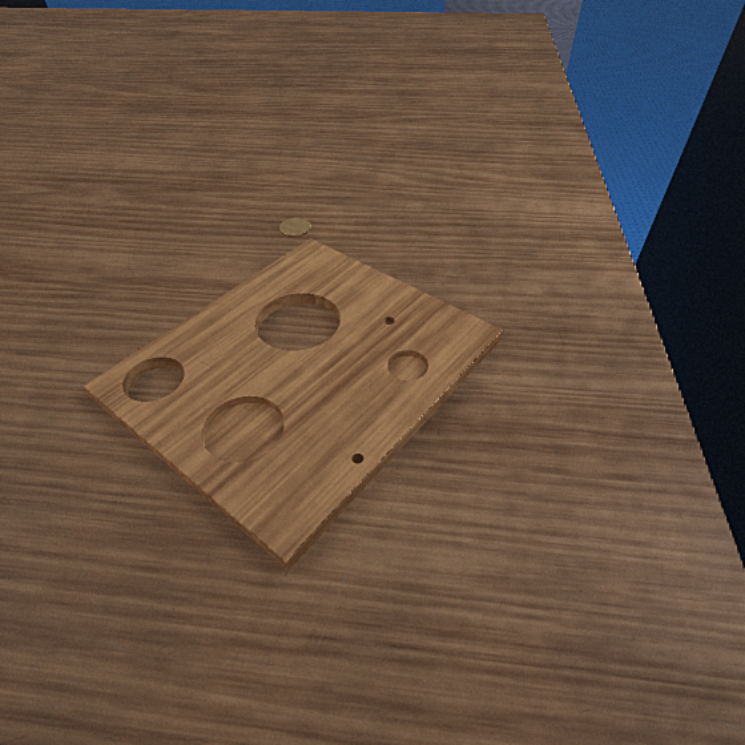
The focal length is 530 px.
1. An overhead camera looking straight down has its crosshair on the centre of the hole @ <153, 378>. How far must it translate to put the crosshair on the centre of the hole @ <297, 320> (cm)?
9.2
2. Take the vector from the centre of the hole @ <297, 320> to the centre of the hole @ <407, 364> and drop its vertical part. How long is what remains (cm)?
7.9
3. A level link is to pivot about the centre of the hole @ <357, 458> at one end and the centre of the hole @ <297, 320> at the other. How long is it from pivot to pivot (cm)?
11.2
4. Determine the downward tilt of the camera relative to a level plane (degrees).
47
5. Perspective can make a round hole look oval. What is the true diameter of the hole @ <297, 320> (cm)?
5.4
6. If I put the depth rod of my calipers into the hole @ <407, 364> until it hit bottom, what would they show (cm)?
0.5
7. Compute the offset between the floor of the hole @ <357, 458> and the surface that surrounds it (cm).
0.6
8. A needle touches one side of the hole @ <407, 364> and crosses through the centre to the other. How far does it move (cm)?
2.4
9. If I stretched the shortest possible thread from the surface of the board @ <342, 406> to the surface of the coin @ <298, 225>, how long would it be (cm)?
1.9
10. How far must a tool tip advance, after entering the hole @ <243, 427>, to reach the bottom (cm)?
0.6
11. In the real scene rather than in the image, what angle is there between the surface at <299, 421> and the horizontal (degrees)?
0
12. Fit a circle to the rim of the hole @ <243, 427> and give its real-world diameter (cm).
4.3
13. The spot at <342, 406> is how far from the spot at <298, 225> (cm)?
19.6
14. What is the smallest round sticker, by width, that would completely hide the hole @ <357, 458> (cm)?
0.6
